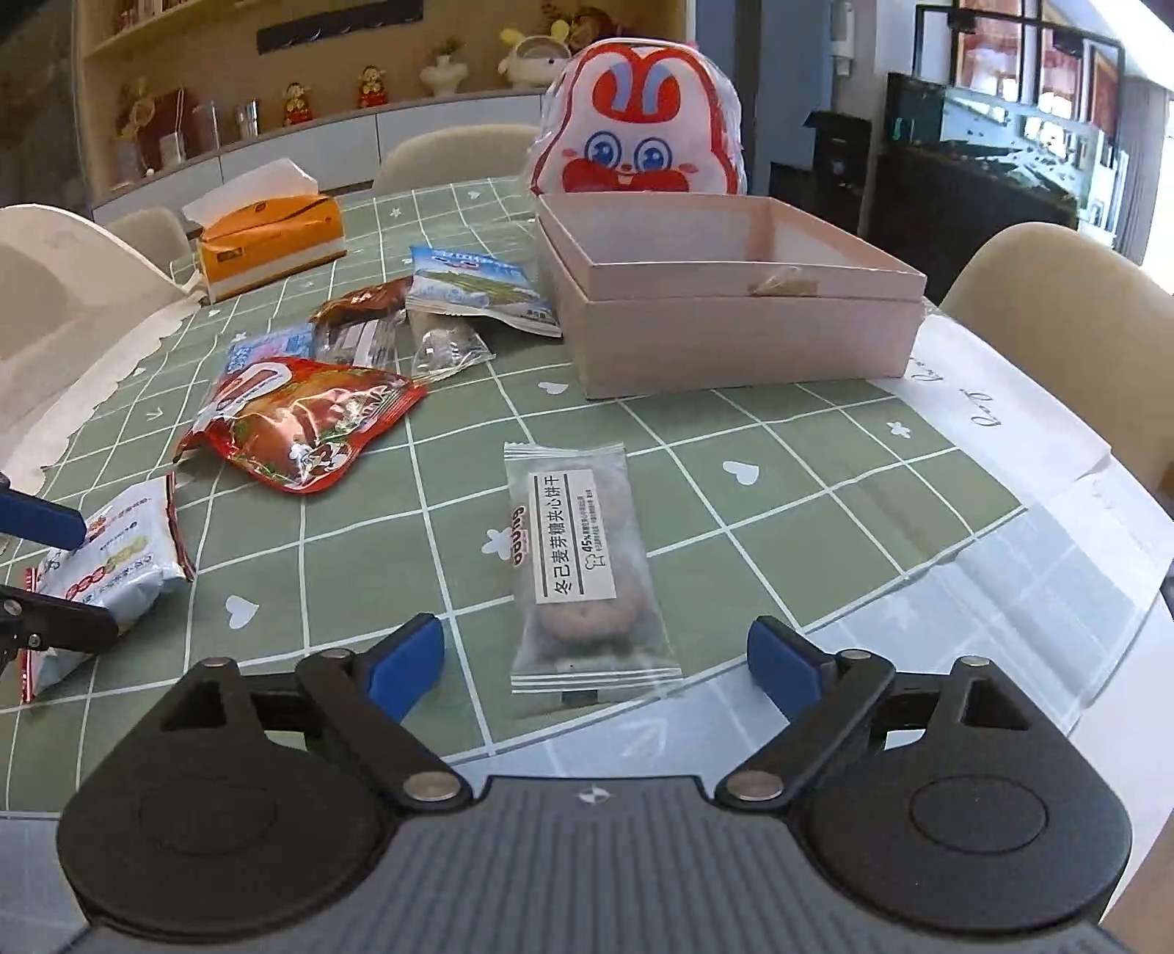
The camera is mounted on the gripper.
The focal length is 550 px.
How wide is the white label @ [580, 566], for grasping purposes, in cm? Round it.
Roughly 3 cm.
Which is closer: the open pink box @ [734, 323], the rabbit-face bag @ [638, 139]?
The open pink box.
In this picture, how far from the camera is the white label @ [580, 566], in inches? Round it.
Around 7 in.
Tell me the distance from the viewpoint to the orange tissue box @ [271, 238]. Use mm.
That's 430 mm.
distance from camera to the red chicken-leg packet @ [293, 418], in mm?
225 mm or so.
